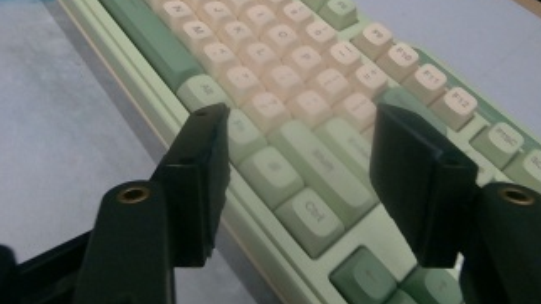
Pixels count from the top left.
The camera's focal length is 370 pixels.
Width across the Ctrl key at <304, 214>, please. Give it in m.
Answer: Something like 0.021 meters.
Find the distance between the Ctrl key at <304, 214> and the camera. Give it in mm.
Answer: Its depth is about 136 millimeters.
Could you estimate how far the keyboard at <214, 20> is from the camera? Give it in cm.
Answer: The keyboard at <214, 20> sits about 19.3 centimeters away.
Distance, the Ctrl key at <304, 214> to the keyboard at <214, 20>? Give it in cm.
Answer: roughly 11.3 centimeters
